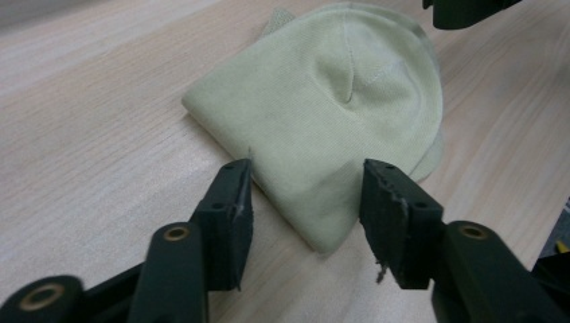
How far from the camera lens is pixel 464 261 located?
0.183 feet

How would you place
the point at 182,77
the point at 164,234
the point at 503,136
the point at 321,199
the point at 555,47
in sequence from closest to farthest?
the point at 164,234, the point at 321,199, the point at 182,77, the point at 503,136, the point at 555,47

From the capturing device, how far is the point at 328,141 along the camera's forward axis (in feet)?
0.335

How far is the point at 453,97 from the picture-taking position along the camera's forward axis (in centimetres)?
16.1

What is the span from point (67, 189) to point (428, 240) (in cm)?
11.3

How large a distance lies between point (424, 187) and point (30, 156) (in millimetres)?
156

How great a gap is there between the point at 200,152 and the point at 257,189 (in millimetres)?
26

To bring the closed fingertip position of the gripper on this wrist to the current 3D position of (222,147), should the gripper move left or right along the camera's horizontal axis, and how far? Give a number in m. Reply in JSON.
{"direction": "left", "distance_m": 0.035}

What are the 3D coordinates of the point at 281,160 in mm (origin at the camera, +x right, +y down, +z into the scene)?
(-1, 0, 97)

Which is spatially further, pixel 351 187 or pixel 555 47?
pixel 555 47

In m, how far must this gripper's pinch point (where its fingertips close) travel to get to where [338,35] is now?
0.062

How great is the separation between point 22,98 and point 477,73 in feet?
0.733

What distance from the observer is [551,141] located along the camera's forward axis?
166 mm

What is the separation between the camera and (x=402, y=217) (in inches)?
2.74

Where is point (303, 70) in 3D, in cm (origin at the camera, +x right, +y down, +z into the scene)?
(0.7, -3.4, 10.8)

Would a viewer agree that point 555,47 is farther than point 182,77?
Yes

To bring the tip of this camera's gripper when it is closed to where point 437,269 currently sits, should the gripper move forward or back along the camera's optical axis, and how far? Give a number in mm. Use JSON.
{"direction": "back", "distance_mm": 46}

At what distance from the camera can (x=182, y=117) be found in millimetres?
118

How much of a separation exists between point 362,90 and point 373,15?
0.138ft

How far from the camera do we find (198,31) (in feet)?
0.443

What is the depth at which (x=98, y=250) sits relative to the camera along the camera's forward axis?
0.311 ft

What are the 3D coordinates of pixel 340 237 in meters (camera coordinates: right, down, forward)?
(0.020, 0.028, 0.107)

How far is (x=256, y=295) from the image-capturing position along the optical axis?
0.102 m

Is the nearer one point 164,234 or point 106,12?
point 164,234

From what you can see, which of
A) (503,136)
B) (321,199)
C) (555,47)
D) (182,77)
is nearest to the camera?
(321,199)

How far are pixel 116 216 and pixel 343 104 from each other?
3.55 inches

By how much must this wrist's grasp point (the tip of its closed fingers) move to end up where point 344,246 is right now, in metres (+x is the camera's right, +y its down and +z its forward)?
(0.014, 0.026, 0.002)
